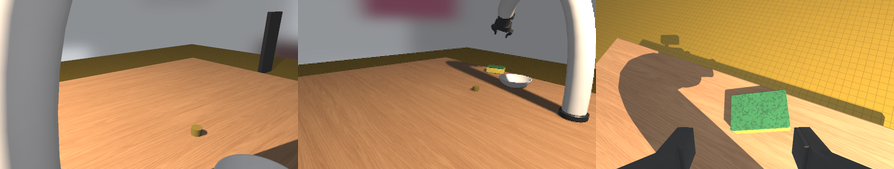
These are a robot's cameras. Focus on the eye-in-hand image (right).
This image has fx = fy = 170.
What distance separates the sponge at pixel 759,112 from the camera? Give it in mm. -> about 290 mm
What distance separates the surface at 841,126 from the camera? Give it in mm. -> about 281 mm
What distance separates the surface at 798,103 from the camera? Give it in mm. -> about 314 mm
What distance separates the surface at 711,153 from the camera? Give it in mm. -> about 315 mm
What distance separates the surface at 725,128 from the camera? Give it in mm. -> about 329 mm
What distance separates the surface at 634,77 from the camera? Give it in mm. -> about 452 mm
